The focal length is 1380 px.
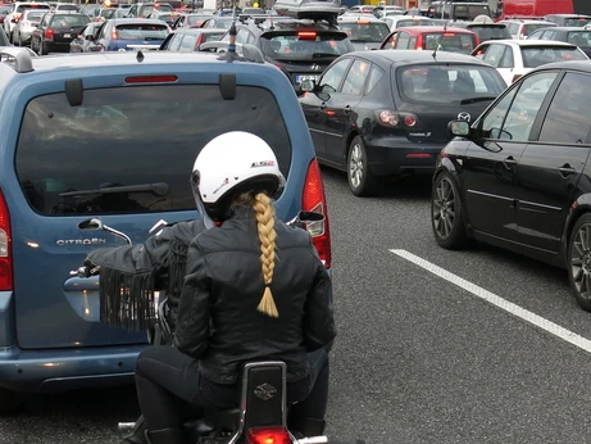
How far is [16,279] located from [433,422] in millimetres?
2013

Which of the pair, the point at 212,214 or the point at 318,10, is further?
the point at 318,10

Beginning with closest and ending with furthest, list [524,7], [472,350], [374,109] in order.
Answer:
[472,350] < [374,109] < [524,7]

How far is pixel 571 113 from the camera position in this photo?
374 inches

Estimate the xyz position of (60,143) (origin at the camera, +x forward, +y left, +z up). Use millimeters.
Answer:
(6014, 1019, 343)

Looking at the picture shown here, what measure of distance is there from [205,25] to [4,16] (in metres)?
32.9

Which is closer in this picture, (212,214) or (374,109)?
(212,214)

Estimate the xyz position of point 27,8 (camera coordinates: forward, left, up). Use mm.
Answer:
(56324, 10922, 8702)

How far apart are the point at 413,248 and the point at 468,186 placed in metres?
0.79

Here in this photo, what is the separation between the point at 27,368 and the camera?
236 inches

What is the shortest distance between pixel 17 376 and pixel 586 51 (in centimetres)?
2406

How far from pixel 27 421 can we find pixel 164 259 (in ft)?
8.40

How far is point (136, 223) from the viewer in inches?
237

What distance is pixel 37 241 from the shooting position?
19.5ft

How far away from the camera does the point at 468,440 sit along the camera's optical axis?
6.14 metres

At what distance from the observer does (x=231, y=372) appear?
4.04 metres

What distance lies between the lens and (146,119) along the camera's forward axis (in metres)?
6.07

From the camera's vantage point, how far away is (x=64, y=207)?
19.7ft

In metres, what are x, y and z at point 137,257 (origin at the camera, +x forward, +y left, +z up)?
(4.23, 0.48, -0.11)

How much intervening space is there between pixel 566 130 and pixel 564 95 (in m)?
0.31

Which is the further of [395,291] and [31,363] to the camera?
[395,291]

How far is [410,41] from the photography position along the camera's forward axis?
2397 centimetres

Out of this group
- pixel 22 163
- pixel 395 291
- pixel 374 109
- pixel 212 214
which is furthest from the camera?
pixel 374 109
